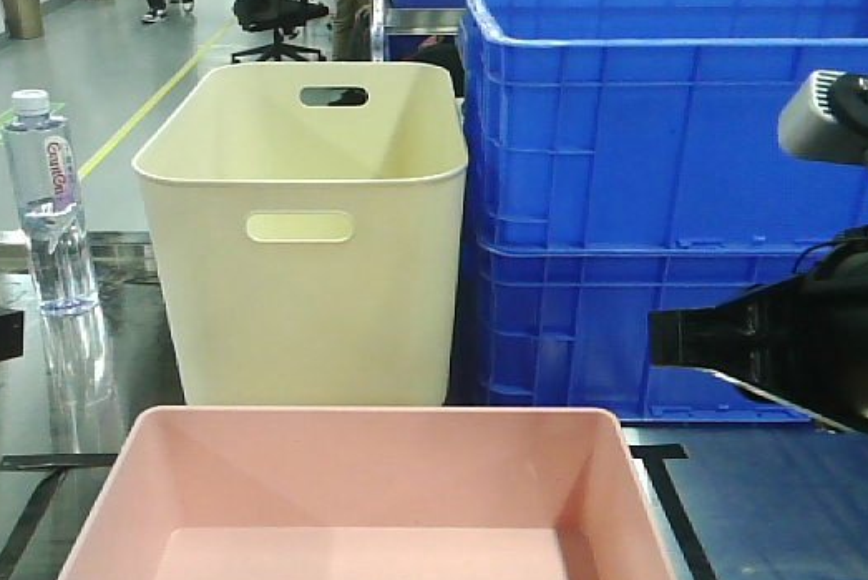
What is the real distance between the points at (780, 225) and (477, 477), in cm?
30.5
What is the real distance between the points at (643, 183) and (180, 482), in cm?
40.2
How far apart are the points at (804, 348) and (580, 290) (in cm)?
34.8
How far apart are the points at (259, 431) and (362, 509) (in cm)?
9.6
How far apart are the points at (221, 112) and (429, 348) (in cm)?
39.4
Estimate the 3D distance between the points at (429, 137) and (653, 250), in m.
0.355
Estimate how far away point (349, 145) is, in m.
0.928
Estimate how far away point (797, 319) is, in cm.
29.8
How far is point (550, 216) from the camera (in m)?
0.618
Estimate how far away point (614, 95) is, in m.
0.576
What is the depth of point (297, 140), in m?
0.924
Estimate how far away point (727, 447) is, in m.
0.678
